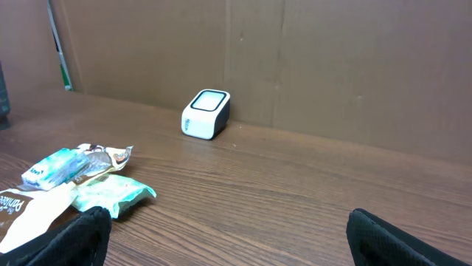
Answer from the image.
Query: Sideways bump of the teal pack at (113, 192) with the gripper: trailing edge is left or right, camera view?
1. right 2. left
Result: 1
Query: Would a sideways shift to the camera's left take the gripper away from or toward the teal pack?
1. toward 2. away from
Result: 1
